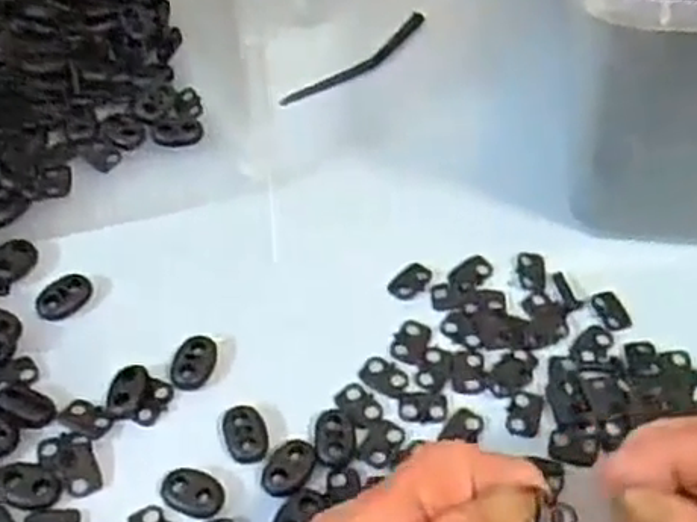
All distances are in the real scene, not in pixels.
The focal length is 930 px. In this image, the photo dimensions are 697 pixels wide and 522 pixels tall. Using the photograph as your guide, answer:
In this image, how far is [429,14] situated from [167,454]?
25.8 centimetres

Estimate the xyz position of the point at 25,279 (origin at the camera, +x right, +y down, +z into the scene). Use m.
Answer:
(-0.127, 0.007, 0.374)

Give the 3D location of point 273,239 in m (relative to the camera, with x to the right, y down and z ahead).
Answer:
(-0.031, -0.009, 0.392)

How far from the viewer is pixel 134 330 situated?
363mm

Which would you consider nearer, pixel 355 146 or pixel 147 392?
pixel 147 392

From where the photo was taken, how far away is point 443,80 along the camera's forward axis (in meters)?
0.43

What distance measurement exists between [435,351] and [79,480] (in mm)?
137

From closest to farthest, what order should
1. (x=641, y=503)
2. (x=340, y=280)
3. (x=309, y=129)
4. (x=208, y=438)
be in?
1. (x=641, y=503)
2. (x=208, y=438)
3. (x=340, y=280)
4. (x=309, y=129)

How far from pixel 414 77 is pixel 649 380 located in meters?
0.18

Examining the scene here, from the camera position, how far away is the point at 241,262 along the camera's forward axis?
0.39 meters

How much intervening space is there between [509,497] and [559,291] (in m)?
0.13

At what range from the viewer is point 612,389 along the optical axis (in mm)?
345

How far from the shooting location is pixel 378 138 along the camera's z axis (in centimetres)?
41.6

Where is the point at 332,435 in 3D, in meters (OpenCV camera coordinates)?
(-0.006, 0.063, 0.336)

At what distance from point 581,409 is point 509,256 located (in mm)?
73

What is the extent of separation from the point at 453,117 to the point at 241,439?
0.18 m

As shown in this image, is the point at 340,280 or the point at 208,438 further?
the point at 340,280

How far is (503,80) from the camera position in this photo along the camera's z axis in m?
0.43

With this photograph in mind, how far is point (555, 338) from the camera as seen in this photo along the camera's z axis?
360 mm

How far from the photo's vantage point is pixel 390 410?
0.34m

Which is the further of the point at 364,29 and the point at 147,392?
the point at 364,29

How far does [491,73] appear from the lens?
16.99 inches

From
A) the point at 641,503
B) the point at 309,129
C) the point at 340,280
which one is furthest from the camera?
the point at 309,129
